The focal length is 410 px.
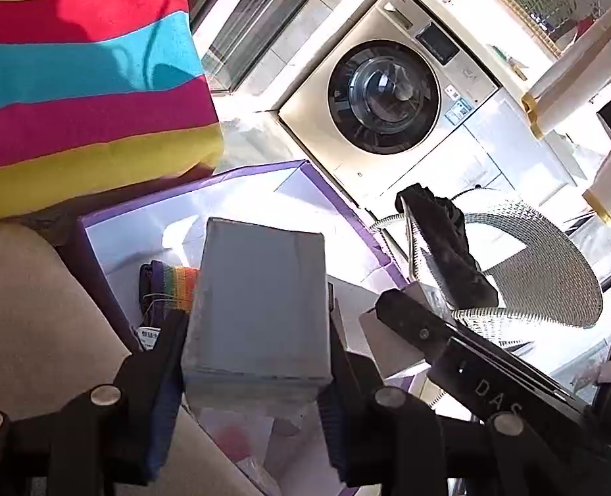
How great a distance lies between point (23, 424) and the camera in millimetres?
64

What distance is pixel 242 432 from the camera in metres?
0.290

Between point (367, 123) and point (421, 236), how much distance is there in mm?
801

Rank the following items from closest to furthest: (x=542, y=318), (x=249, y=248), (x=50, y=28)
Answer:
(x=249, y=248) < (x=50, y=28) < (x=542, y=318)

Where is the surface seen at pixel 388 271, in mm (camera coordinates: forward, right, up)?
(449, 93, -27)

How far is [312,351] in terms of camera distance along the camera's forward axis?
0.095 meters

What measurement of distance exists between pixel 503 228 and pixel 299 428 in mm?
1104

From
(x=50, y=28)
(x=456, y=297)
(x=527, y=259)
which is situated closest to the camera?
(x=50, y=28)

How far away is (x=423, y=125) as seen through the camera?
1509mm

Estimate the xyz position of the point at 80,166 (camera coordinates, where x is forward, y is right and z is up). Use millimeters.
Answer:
(185, -116, 42)

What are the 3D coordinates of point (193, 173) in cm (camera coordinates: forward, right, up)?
(29.2, -8.3, 5.5)

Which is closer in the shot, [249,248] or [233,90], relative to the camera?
[249,248]

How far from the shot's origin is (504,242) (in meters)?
1.212

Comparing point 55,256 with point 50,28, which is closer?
point 55,256

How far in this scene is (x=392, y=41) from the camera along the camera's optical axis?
1.423 metres

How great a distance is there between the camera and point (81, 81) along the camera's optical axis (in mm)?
214

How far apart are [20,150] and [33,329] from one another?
3.74 inches

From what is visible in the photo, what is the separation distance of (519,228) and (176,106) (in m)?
1.217

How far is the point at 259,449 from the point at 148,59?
316 millimetres

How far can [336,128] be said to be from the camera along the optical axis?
1.622 m

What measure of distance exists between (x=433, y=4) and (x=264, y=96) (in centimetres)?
80.6

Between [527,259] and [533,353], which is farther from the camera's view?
[533,353]

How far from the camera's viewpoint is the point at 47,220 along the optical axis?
0.617 ft
